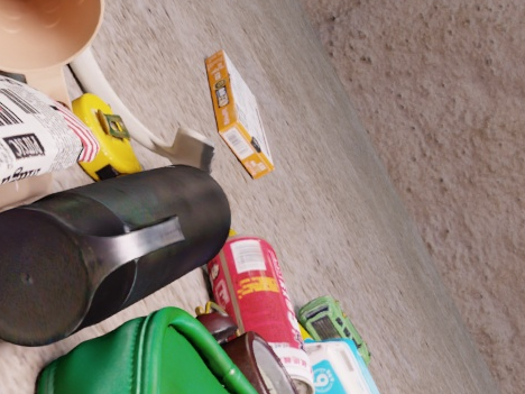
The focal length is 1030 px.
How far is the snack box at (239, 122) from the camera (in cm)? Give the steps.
Edges: (219, 50), (255, 179)
Physical size across the line of sight ≈ 14.4 cm
Size in the image = √((255 - 219)² + (179 - 50)²) = 134 px
Distance = focal length · physical size / size in the image = 1030 · 14.4 / 134 = 110.7 cm
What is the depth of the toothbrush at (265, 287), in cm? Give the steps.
Edges: (236, 235), (277, 354)
Physical size across the line of sight ≈ 11.0 cm
Size in the image = √((277 - 236)² + (354 - 235)²) = 126 px
Distance = focal length · physical size / size in the image = 1030 · 11.0 / 126 = 89.9 cm
